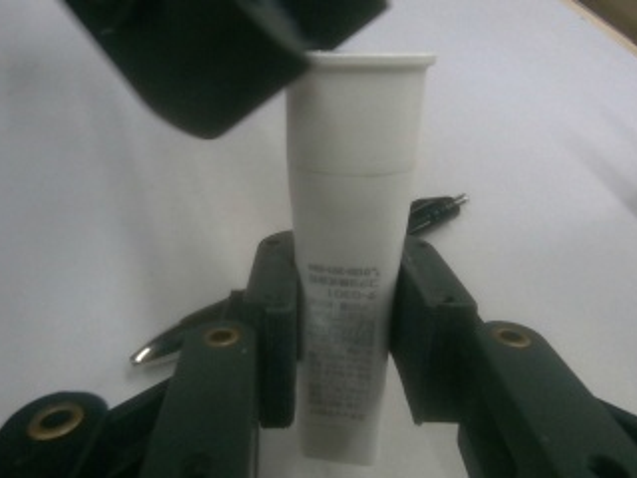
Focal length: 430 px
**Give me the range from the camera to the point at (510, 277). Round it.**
That's 18cm.

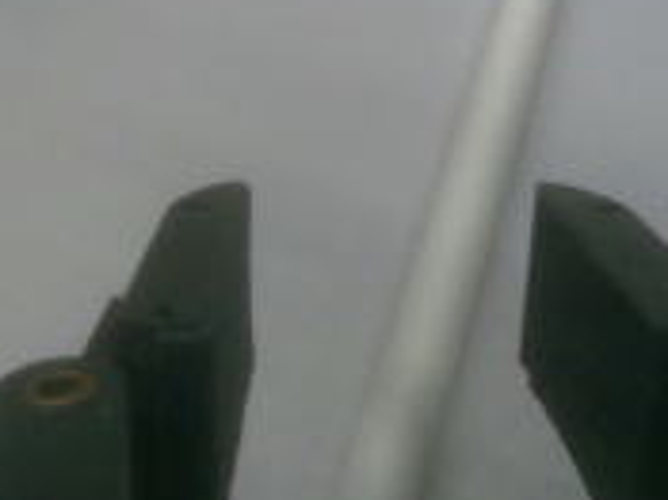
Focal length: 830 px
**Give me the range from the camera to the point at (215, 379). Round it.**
That's 7cm.

